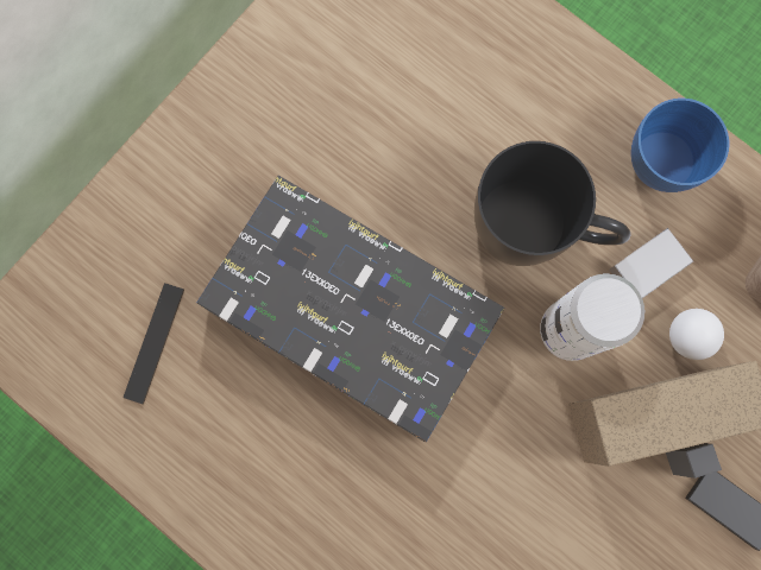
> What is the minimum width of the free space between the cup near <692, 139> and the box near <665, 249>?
1.2 in
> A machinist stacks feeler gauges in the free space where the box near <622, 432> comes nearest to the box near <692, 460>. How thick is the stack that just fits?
0.2 in
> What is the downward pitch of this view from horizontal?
81 deg
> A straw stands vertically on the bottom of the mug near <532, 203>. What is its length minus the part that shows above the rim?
3.3 in
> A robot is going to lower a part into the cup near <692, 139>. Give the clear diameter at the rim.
2.8 in
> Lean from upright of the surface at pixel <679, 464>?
0 deg
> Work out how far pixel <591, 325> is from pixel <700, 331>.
5.6 in
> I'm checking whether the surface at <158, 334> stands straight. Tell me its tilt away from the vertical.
89 deg
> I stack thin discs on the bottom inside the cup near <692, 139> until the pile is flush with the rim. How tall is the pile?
2.1 in
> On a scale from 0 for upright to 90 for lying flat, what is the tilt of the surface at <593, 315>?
90 deg
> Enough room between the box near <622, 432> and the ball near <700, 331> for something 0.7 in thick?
no
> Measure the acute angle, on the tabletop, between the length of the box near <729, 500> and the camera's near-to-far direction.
52 deg
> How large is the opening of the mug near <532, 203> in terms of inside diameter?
3.5 in
